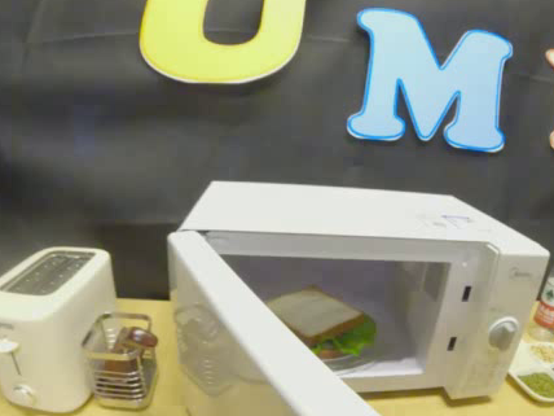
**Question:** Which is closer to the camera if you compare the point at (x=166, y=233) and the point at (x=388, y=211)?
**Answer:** The point at (x=388, y=211).

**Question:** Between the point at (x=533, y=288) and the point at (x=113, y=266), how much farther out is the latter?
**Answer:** ~12.1 inches.

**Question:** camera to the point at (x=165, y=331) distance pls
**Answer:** ~27.3 inches.

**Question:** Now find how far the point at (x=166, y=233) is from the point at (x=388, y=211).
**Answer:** ~16.4 inches.

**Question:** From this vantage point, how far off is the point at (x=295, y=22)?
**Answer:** ~29.1 inches.

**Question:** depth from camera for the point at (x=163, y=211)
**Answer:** ~29.7 inches.

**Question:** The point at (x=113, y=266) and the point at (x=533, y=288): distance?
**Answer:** ~28.3 inches.

